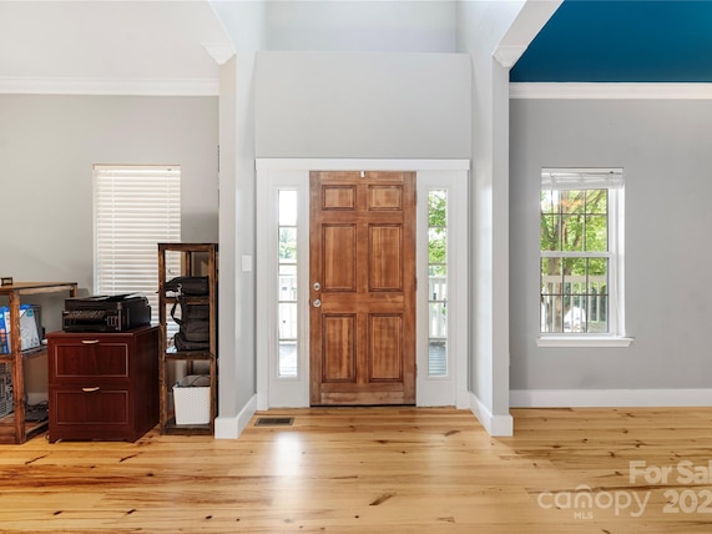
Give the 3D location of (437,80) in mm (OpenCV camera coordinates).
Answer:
(696, -1599, 4081)

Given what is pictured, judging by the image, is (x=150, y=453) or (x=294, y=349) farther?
(x=294, y=349)

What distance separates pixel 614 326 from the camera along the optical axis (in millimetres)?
4278

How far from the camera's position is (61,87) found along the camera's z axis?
4.11 m

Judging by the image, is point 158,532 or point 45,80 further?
point 45,80

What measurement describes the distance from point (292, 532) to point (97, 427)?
6.24 feet

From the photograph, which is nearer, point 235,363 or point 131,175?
point 235,363

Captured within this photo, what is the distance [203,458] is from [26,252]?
2517 mm

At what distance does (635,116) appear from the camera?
419 centimetres

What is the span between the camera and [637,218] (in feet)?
13.8

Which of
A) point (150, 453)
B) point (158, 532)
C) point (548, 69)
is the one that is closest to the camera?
point (158, 532)

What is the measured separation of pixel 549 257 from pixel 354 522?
291cm

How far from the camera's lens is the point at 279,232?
13.8ft

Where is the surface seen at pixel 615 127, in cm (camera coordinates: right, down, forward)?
(229, -123, 419)

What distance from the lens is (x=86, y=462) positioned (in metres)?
3.12

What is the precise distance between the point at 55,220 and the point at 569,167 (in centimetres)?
451

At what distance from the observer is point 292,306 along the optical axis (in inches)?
166

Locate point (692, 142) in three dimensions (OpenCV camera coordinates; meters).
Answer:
(2.99, -1.10, 4.20)

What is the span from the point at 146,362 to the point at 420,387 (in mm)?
2255

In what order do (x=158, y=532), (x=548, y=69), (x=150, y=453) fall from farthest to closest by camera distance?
(x=548, y=69), (x=150, y=453), (x=158, y=532)

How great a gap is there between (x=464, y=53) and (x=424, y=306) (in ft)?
7.44

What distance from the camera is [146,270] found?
4.23 m

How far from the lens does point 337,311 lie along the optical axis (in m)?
4.18
